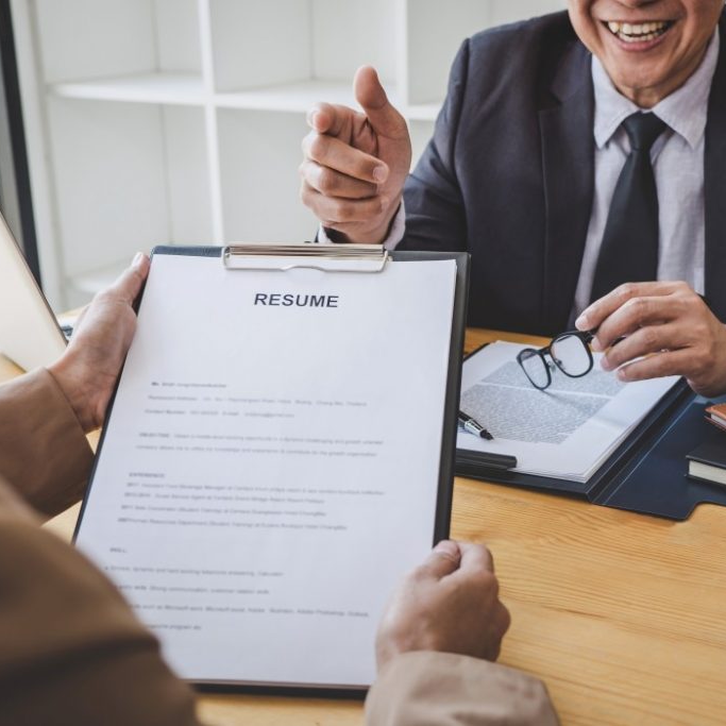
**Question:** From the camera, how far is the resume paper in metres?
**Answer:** Looks like 1.05 m.

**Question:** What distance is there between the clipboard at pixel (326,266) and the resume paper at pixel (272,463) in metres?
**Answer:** Close to 0.16 m.

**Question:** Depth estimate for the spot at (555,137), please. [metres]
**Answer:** Roughly 1.69 m from the viewpoint.

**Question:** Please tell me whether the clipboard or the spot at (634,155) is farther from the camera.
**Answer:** The spot at (634,155), it's more distant.

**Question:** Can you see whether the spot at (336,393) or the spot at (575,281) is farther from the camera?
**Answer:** Looks like the spot at (575,281).

